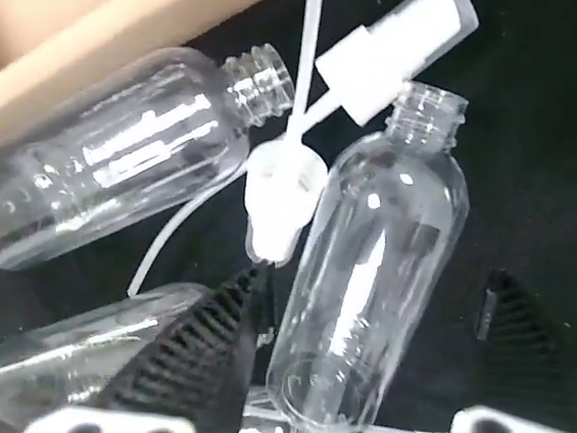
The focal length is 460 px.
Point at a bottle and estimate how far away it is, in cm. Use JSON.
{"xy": [155, 133], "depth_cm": 13.4}
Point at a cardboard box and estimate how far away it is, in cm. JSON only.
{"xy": [87, 28], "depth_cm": 10.5}
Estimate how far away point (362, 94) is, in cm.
13.3
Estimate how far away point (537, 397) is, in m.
0.082
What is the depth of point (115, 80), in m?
0.136
